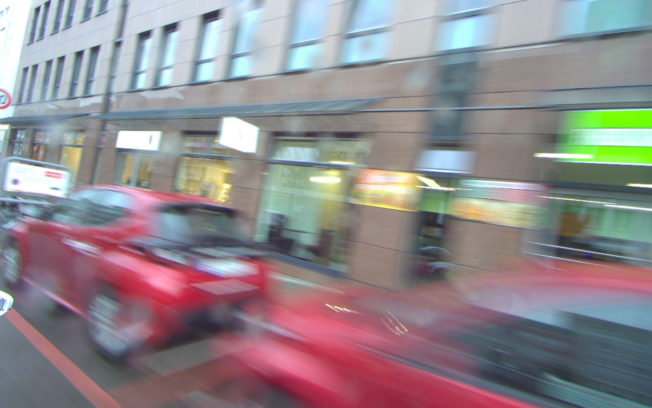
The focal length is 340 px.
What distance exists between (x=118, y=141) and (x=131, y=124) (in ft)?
3.23

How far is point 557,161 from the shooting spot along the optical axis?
615cm

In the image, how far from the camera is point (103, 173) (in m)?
12.0

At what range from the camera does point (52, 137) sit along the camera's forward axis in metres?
15.5

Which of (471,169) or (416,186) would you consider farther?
(416,186)

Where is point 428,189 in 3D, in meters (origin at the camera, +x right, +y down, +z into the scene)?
(3.85, -0.88, 12.79)

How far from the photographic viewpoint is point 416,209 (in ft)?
18.8

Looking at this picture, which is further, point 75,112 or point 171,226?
point 75,112

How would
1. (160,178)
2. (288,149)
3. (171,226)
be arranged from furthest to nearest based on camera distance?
(160,178)
(288,149)
(171,226)

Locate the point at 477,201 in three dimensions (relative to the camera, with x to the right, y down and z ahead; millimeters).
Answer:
(2289, -171, 5115)

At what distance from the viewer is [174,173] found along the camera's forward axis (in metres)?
9.75

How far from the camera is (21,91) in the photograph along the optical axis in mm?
18801

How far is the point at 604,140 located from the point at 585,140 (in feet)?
0.60

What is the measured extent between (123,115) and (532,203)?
11008mm

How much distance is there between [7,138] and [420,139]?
23721 millimetres

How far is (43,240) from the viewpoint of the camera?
3.85 metres

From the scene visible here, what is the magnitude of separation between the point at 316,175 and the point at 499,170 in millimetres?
4754

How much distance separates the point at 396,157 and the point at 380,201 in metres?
0.79

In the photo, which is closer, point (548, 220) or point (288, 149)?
point (548, 220)

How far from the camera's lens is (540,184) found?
4.75 meters

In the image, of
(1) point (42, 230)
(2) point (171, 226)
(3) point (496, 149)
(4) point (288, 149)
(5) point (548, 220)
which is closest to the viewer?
(2) point (171, 226)

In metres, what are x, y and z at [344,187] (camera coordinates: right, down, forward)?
(0.59, -0.84, 11.59)

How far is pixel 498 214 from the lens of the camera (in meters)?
4.95
